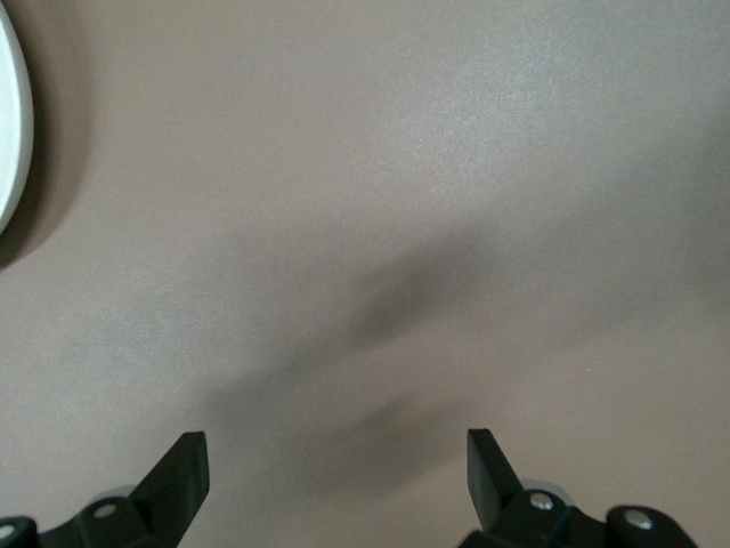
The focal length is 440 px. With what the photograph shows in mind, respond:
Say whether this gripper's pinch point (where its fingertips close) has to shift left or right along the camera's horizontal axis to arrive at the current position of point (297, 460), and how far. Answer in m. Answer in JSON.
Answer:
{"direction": "left", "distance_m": 0.026}

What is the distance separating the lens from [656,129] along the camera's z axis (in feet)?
0.630

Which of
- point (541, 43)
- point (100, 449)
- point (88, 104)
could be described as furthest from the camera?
point (100, 449)

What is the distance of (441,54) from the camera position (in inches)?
7.65

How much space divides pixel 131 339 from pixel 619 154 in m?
0.254

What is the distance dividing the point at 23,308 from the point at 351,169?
0.189 meters

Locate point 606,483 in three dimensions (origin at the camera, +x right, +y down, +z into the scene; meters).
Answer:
(0.121, 0.105, 0.221)

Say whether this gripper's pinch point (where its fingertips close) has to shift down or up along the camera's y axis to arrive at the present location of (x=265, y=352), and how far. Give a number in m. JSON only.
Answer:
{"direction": "up", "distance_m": 0.021}

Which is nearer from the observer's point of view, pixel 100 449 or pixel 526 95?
pixel 526 95

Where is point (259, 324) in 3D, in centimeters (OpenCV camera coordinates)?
(-5.4, 2.5, 22.2)

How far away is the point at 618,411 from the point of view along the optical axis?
0.703 feet

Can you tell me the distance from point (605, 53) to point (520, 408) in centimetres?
16.6

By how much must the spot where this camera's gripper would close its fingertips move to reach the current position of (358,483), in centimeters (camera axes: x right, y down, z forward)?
(0.6, 5.0, 6.8)

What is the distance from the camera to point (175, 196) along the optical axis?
215 millimetres

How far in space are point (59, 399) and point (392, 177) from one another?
215mm

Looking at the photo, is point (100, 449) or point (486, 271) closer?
point (486, 271)

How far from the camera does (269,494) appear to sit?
0.238 m

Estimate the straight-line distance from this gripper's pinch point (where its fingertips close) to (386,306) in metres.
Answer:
0.071

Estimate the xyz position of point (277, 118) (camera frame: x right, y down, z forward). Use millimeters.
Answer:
(-42, -73, 204)

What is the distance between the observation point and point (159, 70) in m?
0.205

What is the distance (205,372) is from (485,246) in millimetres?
155

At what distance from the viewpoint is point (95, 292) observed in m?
0.227

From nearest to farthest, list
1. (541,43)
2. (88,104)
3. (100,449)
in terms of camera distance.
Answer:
1. (541,43)
2. (88,104)
3. (100,449)

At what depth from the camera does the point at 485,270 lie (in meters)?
0.208

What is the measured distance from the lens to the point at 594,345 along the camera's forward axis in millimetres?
210

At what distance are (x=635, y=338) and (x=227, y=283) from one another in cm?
19.9
